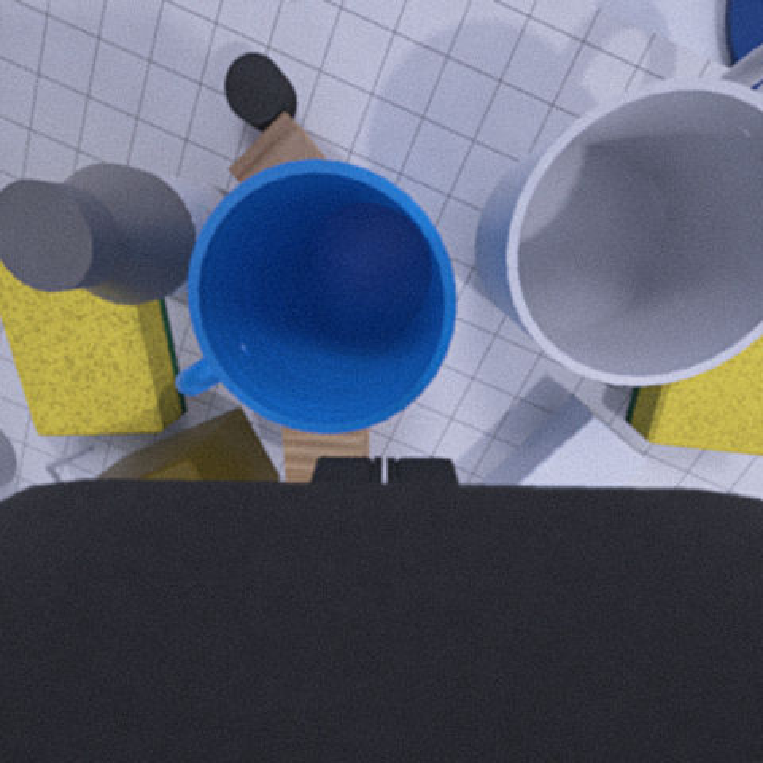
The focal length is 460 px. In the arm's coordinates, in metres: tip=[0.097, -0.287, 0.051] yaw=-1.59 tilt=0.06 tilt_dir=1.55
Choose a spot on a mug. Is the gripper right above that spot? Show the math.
Mug: at (320, 298)
Spot straight below the gripper: (401, 349)
Gap right in the image ≈ -0.042 m
Gap up in the image ≈ 0.026 m
Image right, in the arm's axes = (cos(yaw), sin(yaw)) = (cos(-1.59), sin(-1.59)) = (-0.019, -1.000)
Image up, in the arm's axes = (-sin(yaw), cos(yaw)) = (1.000, -0.019)
Move = gap right · image right + gap up · image up = -0.042 · (-0.019, -1.000) + 0.026 · (1.000, -0.019) = (0.027, 0.042) m
New position = tip + move = (0.097, -0.287) + (0.027, 0.042) = (0.124, -0.245) m
Length of the move = √(0.027² + 0.042²) = 0.050 m
Lined up (within 0.02 m)? 0.050 ≥ 0.02, so no
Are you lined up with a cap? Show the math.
Cap: at (259, 91)
Spot straight below the gripper: (401, 349)
Gap right in the image ≈ -0.060 m
Gap up in the image ≈ 0.113 m
Image right, in the arm's axes = (cos(yaw), sin(yaw)) = (cos(-1.59), sin(-1.59)) = (-0.019, -1.000)
Image up, in the arm's axes = (-sin(yaw), cos(yaw)) = (1.000, -0.019)
Move = gap right · image right + gap up · image up = -0.060 · (-0.019, -1.000) + 0.113 · (1.000, -0.019) = (0.114, 0.058) m
New position = tip + move = (0.097, -0.287) + (0.114, 0.058) = (0.211, -0.229) m
Length of the move = √(0.114² + 0.058²) = 0.128 m
Lined up (within 0.02 m)? 0.128 ≥ 0.02, so no
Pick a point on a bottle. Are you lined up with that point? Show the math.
Bottle: at (102, 232)
Spot straight below the gripper: (401, 349)
Gap right in the image ≈ -0.082 m
Gap up in the image ≈ 0.057 m
Image right, in the arm's axes = (cos(yaw), sin(yaw)) = (cos(-1.59), sin(-1.59)) = (-0.019, -1.000)
Image up, in the arm's axes = (-sin(yaw), cos(yaw)) = (1.000, -0.019)
Move = gap right · image right + gap up · image up = -0.082 · (-0.019, -1.000) + 0.057 · (1.000, -0.019) = (0.059, 0.081) m
New position = tip + move = (0.097, -0.287) + (0.059, 0.081) = (0.156, -0.206) m
Length of the move = √(0.059² + 0.081²) = 0.100 m
Lined up (within 0.02 m)? 0.100 ≥ 0.02, so no
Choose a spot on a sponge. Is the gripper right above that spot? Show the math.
Sponge: at (741, 385)
Spot straight below the gripper: (401, 349)
Gap right in the image ≈ 0.149 m
Gap up in the image ≈ -0.007 m
Image right, in the arm's axes = (cos(yaw), sin(yaw)) = (cos(-1.59), sin(-1.59)) = (-0.019, -1.000)
Image up, in the arm's axes = (-sin(yaw), cos(yaw)) = (1.000, -0.019)
Move = gap right · image right + gap up · image up = 0.149 · (-0.019, -1.000) + (-0.007) · (1.000, -0.019) = (-0.010, -0.149) m
New position = tip + move = (0.097, -0.287) + (-0.010, -0.149) = (0.087, -0.436) m
Length of the move = √((-0.010)² + (-0.149)²) = 0.149 m
Lined up (within 0.02 m)? 0.149 ≥ 0.02, so no
